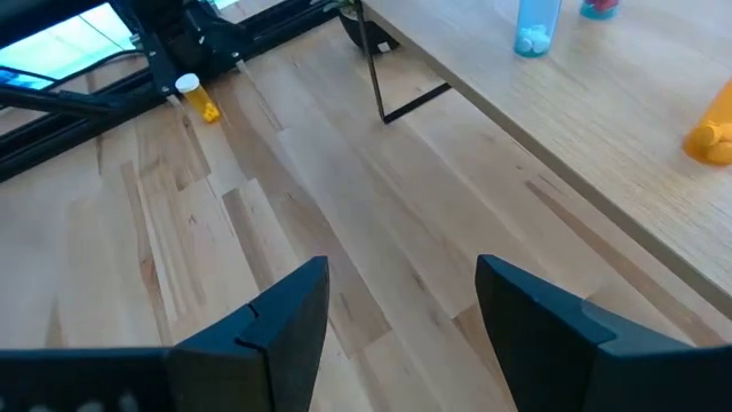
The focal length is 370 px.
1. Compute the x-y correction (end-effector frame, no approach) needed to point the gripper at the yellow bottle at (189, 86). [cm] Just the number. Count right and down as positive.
-23.1, -3.5
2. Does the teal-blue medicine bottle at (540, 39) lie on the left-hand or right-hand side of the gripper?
right
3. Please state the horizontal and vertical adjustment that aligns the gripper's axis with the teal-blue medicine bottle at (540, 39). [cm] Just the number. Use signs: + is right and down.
9.3, -7.3
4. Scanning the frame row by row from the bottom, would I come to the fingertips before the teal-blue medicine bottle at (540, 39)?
yes
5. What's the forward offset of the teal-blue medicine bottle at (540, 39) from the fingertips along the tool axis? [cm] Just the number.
15.7
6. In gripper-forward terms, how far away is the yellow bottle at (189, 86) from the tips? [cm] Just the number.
36.4
